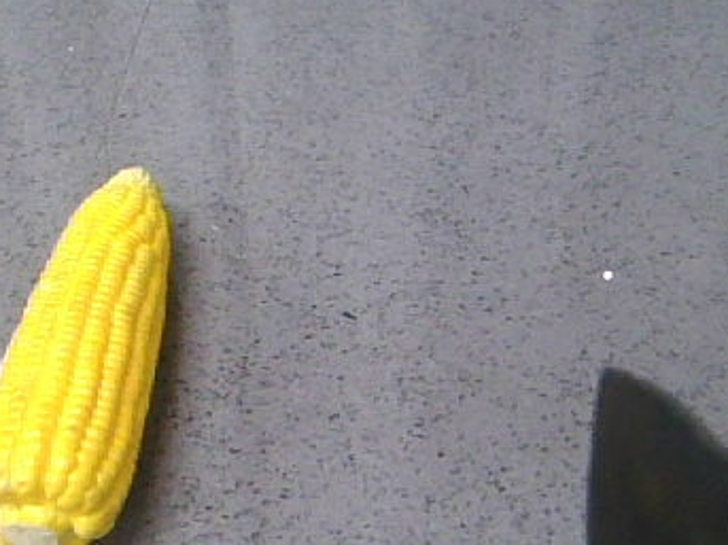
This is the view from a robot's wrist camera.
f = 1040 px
What's farther from the viewpoint: point x=232, y=96 or point x=192, y=401?
Point x=232, y=96, I'd say.
Guess how far point x=279, y=295 is from the lens. Answer in cm. Roughly is fine.
Maybe 42 cm.
Between point x=410, y=378 and point x=344, y=5, which is further from where the shot was taken?
That would be point x=344, y=5.
How far is point x=279, y=295 located from point x=192, y=401 in cm? Roughly is fine.
6 cm or so.
I'd like the distance from the camera to point x=402, y=280. Answer in cm. Roughly is fine.
Point x=402, y=280 sits about 43 cm away.
Where along the depth axis is point x=533, y=289, counting from the camera in cm? Roughly is fine.
About 42 cm.
Give me the direct distance from point x=410, y=378 to point x=533, y=289. Answer in cm. Roughly is fine.
My estimate is 7 cm.
